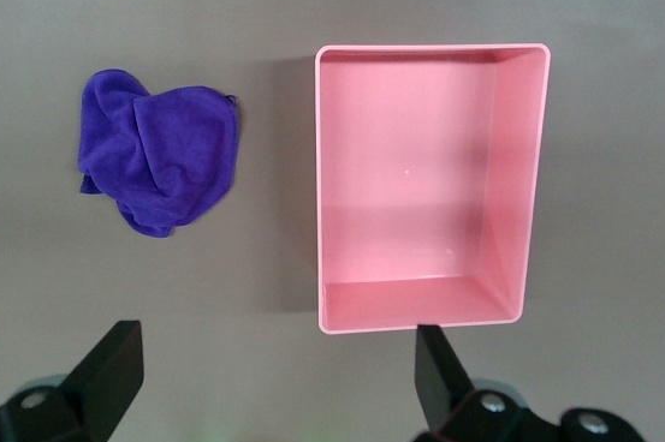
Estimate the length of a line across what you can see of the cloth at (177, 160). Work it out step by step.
True size ≈ 18.3 cm
Edge pixels: (79, 141), (233, 172)
Size in pixels = √((233 - 79)² + (172 - 141)²) = 157 px
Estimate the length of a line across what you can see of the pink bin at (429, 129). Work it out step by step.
True size ≈ 25.1 cm
Edge pixels: (318, 189), (534, 188)
Size in pixels = √((534 - 318)² + (189 - 188)²) = 216 px
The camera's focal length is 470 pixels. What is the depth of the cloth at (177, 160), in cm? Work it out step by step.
Depth = focal length × true size / size in pixels = 470 × 18.3 / 157 = 54.8 cm
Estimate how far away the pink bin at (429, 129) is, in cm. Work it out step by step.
Depth = focal length × true size / size in pixels = 470 × 25.1 / 216 = 54.6 cm
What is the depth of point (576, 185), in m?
0.619
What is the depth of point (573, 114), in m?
0.594
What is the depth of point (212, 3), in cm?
52.8
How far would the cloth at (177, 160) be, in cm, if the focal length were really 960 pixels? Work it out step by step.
Depth = focal length × true size / size in pixels = 960 × 18.3 / 157 = 111.9 cm
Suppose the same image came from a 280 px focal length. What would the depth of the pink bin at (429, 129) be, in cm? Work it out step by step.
Depth = focal length × true size / size in pixels = 280 × 25.1 / 216 = 32.5 cm
